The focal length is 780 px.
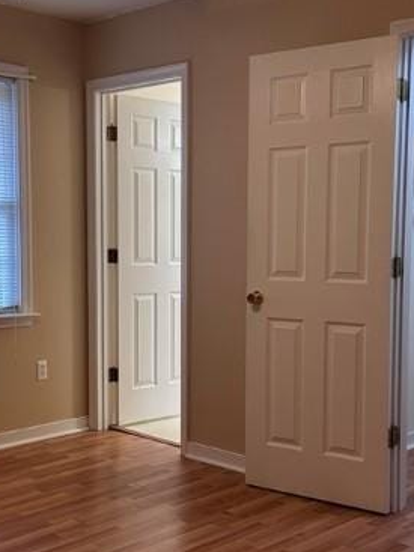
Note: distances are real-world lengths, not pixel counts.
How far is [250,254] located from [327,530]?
140 centimetres

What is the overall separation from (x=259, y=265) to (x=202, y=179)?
68cm

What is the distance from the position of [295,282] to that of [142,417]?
6.33 ft

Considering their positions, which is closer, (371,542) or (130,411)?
(371,542)

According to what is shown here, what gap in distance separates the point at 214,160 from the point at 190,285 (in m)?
0.71

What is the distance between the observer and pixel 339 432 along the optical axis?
3.72 m

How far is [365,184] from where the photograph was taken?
3.60 m

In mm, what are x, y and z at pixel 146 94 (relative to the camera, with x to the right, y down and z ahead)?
(-398, -1199, 5224)

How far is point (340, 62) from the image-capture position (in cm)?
363

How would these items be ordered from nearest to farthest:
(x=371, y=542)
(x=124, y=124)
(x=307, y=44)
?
1. (x=371, y=542)
2. (x=307, y=44)
3. (x=124, y=124)

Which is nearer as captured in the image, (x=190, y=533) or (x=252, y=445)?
(x=190, y=533)

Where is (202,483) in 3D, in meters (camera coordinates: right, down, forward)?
(-0.02, 1.08, 4.04)

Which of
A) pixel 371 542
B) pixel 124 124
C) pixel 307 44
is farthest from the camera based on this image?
pixel 124 124

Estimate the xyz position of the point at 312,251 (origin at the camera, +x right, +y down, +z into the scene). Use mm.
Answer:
(505, -114, 3781)

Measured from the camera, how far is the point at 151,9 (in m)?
4.61

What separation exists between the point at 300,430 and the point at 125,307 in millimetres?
1746

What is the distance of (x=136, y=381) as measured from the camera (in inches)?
206

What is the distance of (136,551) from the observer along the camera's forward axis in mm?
3158

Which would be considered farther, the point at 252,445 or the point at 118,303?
the point at 118,303

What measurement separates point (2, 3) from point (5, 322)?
1.85 metres

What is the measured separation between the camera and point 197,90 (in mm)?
4369

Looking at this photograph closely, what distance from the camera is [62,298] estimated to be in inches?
197

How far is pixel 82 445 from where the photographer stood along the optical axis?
4.75 metres
